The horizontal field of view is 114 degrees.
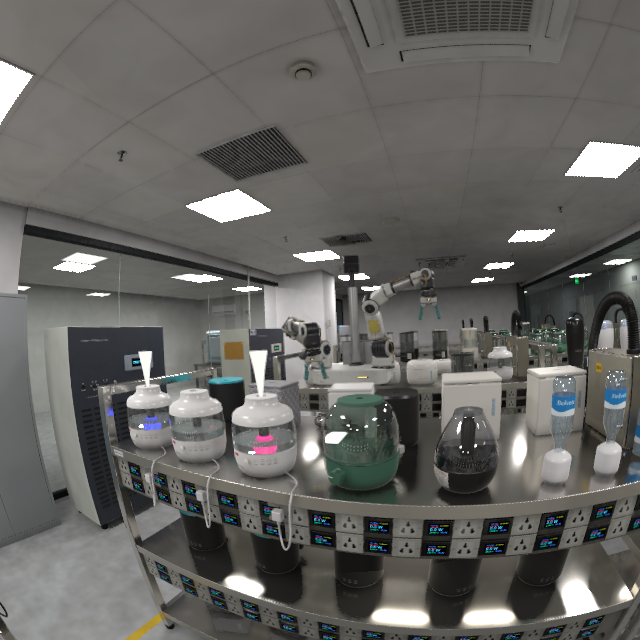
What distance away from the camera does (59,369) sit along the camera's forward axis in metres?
1.756

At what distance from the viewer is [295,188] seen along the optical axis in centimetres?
251.8

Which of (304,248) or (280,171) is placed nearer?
(280,171)

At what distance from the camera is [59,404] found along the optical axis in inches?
69.84

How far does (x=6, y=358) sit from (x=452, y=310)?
1046.7 centimetres

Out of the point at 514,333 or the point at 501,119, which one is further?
the point at 514,333

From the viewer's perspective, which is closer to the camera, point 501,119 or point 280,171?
point 501,119

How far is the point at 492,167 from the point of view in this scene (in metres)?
2.057

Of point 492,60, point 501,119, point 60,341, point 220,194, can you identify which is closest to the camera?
point 492,60

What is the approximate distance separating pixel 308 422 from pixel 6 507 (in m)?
2.316

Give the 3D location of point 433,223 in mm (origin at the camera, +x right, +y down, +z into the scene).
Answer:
(1332, -1133, 3510)

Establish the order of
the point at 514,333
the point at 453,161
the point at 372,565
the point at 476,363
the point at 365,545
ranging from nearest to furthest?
the point at 365,545 → the point at 372,565 → the point at 453,161 → the point at 514,333 → the point at 476,363

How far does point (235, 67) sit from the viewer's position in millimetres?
1097

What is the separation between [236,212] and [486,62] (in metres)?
2.486

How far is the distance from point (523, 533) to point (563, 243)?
17.312 ft

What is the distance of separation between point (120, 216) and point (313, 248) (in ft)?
8.818

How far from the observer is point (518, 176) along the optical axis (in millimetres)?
2143

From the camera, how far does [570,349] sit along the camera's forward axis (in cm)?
200.4

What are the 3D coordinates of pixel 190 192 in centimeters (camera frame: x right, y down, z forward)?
(-106.9, -105.3, 237.3)

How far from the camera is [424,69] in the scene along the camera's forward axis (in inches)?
44.55

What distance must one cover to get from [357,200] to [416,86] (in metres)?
1.575

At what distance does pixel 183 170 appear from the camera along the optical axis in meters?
1.995

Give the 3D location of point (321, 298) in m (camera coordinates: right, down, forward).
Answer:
(0.029, -0.413, 6.185)
